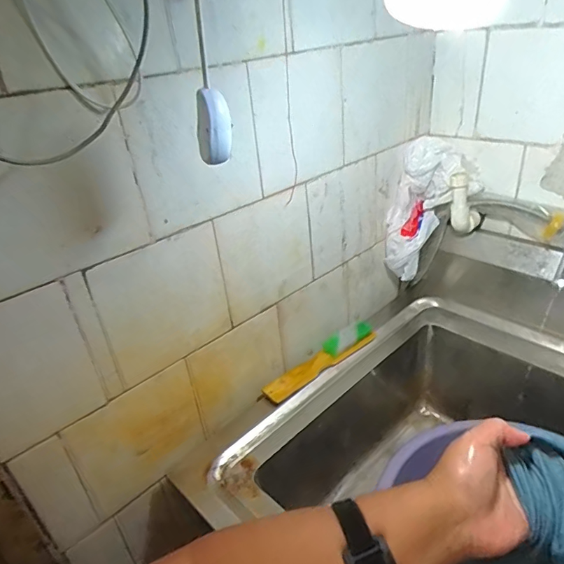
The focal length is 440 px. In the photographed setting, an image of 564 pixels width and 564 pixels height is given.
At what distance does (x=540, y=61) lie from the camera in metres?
0.592

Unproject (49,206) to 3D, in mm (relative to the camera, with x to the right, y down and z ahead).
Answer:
(-184, -60, 349)

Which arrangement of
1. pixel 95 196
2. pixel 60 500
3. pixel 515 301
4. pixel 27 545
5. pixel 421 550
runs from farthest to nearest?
pixel 515 301 → pixel 27 545 → pixel 60 500 → pixel 95 196 → pixel 421 550

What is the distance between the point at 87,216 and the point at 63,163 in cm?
6.4

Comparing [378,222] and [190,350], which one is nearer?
[190,350]

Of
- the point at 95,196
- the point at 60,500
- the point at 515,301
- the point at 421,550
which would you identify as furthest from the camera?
the point at 515,301

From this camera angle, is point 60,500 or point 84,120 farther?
point 60,500

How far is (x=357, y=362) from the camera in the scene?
66.9 centimetres

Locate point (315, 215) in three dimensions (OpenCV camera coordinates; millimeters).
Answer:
(47, -91, 609)

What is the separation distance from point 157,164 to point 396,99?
0.401 meters

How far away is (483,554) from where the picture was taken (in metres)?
0.344

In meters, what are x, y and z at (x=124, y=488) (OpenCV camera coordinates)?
(-0.188, 0.246, 0.525)

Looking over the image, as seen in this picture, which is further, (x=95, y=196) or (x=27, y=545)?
(x=27, y=545)

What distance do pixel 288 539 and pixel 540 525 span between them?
21.3 centimetres

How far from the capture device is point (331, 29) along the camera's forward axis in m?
0.538

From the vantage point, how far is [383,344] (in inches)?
27.66

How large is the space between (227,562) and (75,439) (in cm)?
22.1

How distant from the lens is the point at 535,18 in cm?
58.0

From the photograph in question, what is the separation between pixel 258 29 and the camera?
1.597 ft

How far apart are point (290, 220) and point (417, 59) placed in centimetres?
32.6

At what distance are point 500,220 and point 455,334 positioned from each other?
20.0cm

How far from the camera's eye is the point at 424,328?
0.735m

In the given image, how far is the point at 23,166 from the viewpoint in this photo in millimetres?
312
